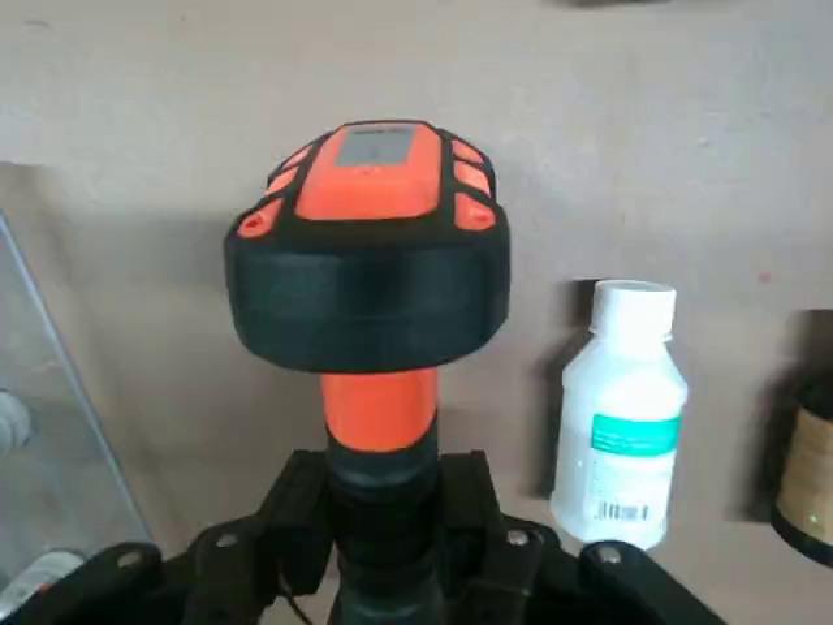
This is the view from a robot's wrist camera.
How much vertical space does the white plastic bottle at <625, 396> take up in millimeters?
43 mm

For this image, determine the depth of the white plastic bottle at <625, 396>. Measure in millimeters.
180 mm

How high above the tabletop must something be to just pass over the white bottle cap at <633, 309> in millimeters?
32 mm

